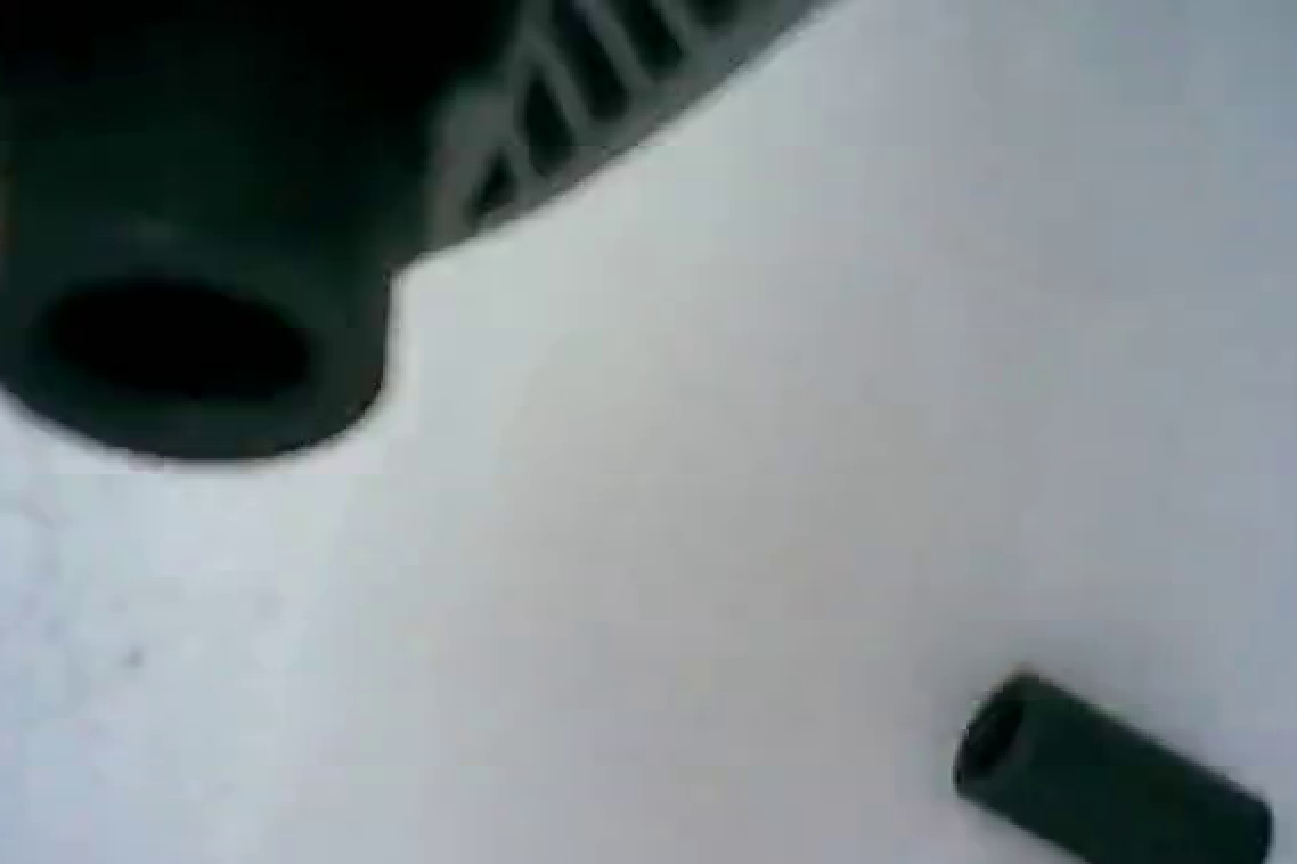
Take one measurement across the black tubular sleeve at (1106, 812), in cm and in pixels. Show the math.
Actual size: about 3.3 cm
Edges: (1083, 858), (1146, 739)
Apparent size = sqrt((1146 - 1083)^2 + (858 - 739)^2) = 135 px
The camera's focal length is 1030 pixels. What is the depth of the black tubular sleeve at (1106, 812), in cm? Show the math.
Depth = focal length * actual size / apparent size = 1030 * 3.3 / 135 = 25.2 cm
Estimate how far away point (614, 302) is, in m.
0.305
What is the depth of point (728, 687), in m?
0.278
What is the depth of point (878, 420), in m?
0.299
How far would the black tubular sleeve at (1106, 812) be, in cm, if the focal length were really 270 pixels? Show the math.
Depth = focal length * actual size / apparent size = 270 * 3.3 / 135 = 6.6 cm
